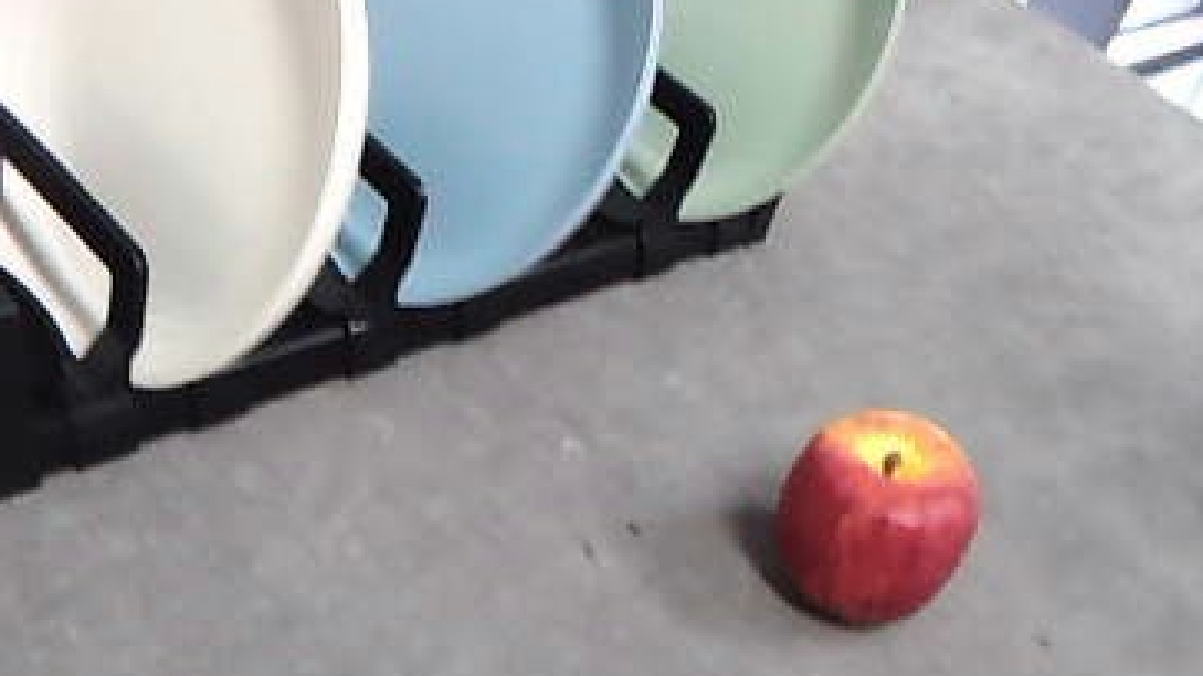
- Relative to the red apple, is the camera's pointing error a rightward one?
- no
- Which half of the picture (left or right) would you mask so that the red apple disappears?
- right
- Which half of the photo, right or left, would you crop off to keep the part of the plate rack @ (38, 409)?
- right
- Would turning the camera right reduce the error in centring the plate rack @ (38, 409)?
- no
